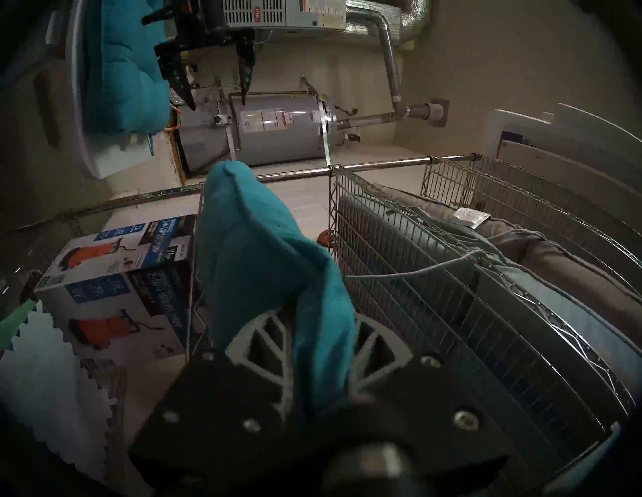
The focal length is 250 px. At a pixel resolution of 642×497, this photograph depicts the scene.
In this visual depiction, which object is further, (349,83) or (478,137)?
(349,83)

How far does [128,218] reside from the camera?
162.1cm

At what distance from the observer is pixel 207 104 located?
1.91m

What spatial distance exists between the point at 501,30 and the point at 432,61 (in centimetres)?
86.0

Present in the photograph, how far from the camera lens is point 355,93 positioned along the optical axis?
2.74m

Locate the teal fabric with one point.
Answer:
(263, 250)

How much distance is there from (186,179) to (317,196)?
122.6 centimetres

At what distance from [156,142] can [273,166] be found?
3.456 feet

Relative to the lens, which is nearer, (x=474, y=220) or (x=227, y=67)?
(x=474, y=220)

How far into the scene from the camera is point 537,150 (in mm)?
671

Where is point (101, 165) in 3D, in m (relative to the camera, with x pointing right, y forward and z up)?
(-0.420, 0.402, 0.149)

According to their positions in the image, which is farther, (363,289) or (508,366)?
(363,289)

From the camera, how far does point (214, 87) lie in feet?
6.75

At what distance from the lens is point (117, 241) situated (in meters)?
0.46

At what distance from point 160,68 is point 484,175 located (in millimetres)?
808

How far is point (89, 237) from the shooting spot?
485 mm

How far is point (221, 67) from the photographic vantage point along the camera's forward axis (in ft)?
6.81

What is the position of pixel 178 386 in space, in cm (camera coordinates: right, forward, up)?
(-3.9, 6.1, -4.0)
